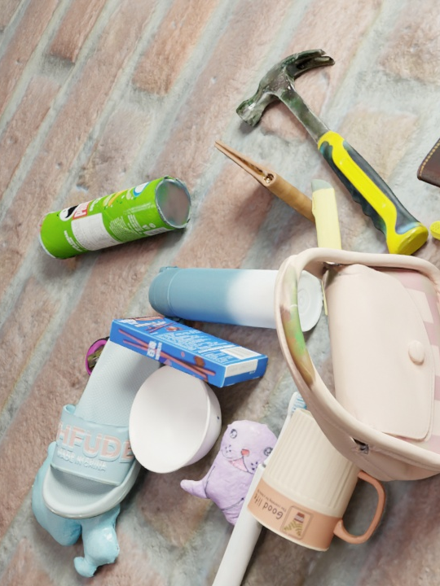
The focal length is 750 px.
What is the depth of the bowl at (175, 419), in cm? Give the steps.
Edges: (166, 365), (166, 473)
Real size across the line of sight: about 11.9 cm
Size in pixels = 473 - 365 = 108 px
Distance from the camera = focal length * real size / size in pixels = 750 * 11.9 / 108 = 82.6 cm
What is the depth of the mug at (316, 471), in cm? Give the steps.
Edges: (267, 460), (381, 517)
Real size across the line of sight: about 11.7 cm
Size in pixels = sqrt((381 - 267)^2 + (517 - 460)^2) = 127 px
Distance from the camera = focal length * real size / size in pixels = 750 * 11.7 / 127 = 69.1 cm
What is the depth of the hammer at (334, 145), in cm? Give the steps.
Edges: (258, 84), (428, 236)
Real size across the line of sight: about 25.1 cm
Size in pixels = sqrt((428 - 258)^2 + (236 - 84)^2) = 228 px
Distance from the camera = focal length * real size / size in pixels = 750 * 25.1 / 228 = 82.6 cm
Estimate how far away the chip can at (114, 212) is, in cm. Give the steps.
Edges: (39, 237), (190, 198)
Real size across the line of sight: about 21.1 cm
Size in pixels = sqrt((190 - 39)^2 + (237 - 198)^2) = 156 px
Distance from the camera = focal length * real size / size in pixels = 750 * 21.1 / 156 = 101.4 cm
